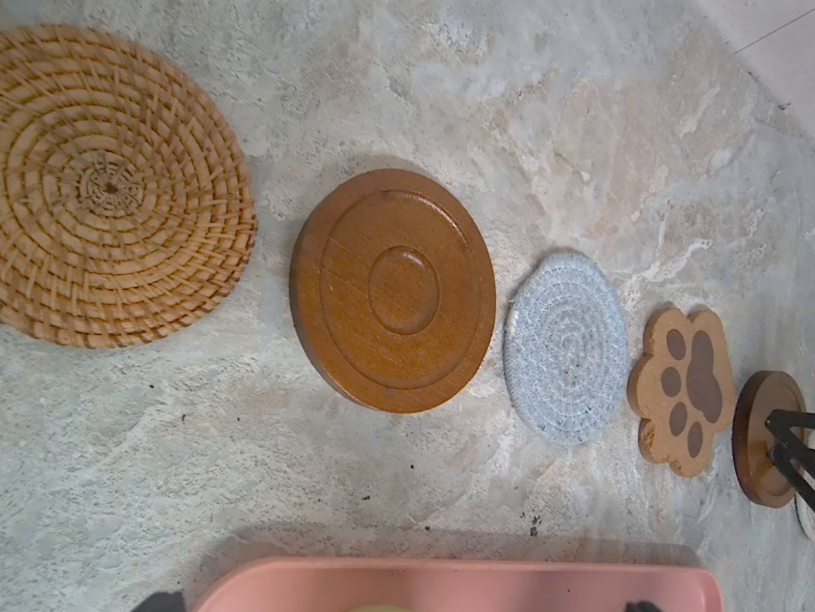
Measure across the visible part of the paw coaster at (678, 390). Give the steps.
True size ≈ 12.0 cm
Opposite edges: (666, 310), (695, 475)
Apparent size = √((695 − 666)² + (475 − 310)²) = 168 px
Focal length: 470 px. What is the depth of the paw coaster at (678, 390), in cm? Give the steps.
Depth = focal length × true size ÷ apparent size = 470 × 12.0 ÷ 168 = 33.6 cm
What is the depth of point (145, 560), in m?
0.18
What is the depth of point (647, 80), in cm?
34.9
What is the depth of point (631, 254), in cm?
33.5
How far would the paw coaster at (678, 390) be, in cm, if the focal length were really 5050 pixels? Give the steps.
Depth = focal length × true size ÷ apparent size = 5050 × 12.0 ÷ 168 = 360.7 cm
